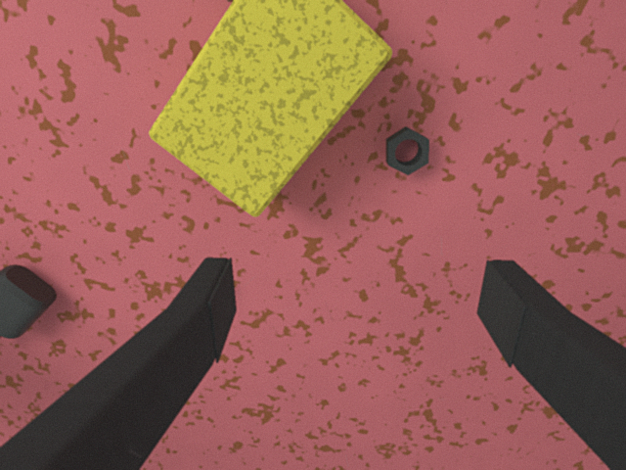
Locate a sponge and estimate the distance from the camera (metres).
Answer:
(268, 93), 0.155 metres

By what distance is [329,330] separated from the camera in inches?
9.56

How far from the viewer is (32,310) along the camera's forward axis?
0.735 feet

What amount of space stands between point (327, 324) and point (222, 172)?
0.388 feet

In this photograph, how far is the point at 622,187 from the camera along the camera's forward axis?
20.1 cm

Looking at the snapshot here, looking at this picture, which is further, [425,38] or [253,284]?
[253,284]

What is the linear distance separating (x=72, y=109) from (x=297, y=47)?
0.412 feet

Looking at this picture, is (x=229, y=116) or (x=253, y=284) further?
(x=253, y=284)

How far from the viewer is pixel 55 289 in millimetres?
241

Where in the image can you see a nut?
(416, 160)

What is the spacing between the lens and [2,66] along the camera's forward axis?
0.634ft

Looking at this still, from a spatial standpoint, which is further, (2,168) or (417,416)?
(417,416)

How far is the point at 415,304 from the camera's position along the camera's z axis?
233 millimetres

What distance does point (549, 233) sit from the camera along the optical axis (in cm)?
21.3

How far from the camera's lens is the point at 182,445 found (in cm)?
28.6

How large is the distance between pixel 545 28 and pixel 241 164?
147 mm

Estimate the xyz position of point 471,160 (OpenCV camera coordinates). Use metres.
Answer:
(0.080, -0.037, 0.200)

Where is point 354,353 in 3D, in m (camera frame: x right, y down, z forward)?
(0.026, 0.074, 0.249)

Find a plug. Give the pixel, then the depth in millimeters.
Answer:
[22, 300], 220 millimeters

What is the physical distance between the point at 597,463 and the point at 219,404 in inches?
10.30
